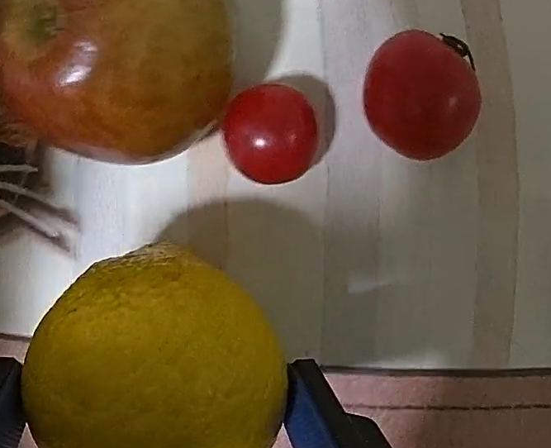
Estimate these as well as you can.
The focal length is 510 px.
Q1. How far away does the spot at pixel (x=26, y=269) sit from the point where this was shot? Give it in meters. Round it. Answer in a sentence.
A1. In camera coordinates, the spot at pixel (x=26, y=269) has a depth of 0.14 m.

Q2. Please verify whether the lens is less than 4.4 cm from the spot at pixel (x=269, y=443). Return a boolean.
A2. false

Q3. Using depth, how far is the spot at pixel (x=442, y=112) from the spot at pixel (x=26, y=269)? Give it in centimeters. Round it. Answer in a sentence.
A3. The direct distance between the spot at pixel (x=442, y=112) and the spot at pixel (x=26, y=269) works out to 13 cm.

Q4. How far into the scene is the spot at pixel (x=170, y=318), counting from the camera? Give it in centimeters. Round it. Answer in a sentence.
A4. In camera coordinates, the spot at pixel (x=170, y=318) has a depth of 9 cm.

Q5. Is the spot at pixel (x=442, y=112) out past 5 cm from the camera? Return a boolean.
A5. true

